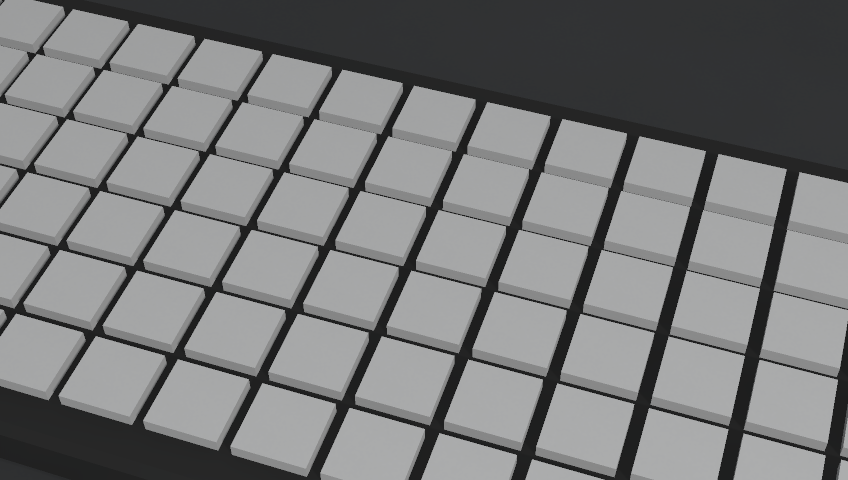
Which one is more distant from the lens: the spot at pixel x=764, y=397 or the spot at pixel x=374, y=39?
=> The spot at pixel x=374, y=39.
Looking from the camera, how much further away is the spot at pixel x=572, y=33 than the spot at pixel x=477, y=246, in mm?
=> 74 mm.
farther from camera: the spot at pixel x=471, y=178 than the spot at pixel x=479, y=5? Answer yes or no.
=> No.
What's the length of the vector from the spot at pixel x=471, y=178 to the spot at pixel x=477, y=246, in mm?
=> 21 mm.
I'd like the distance from the camera to the spot at pixel x=657, y=299. [mm]
=> 288 mm.
